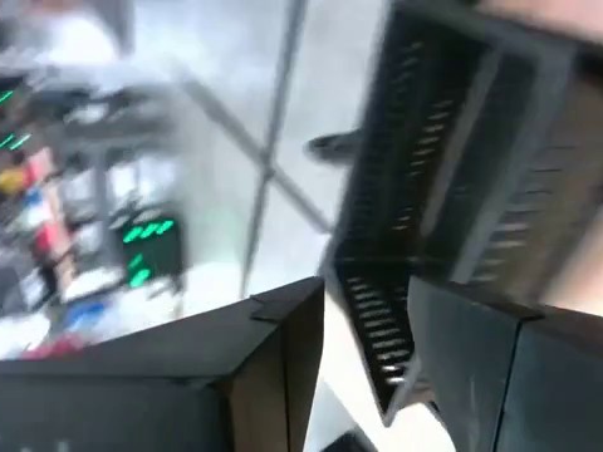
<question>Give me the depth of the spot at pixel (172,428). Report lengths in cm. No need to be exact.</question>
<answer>About 4 cm.</answer>
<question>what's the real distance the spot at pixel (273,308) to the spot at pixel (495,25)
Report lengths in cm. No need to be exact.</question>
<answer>About 14 cm.</answer>
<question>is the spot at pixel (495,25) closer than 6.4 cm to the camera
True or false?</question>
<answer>False.</answer>
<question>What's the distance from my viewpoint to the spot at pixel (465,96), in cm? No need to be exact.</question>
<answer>About 21 cm.</answer>
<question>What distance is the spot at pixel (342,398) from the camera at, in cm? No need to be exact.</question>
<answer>About 37 cm.</answer>
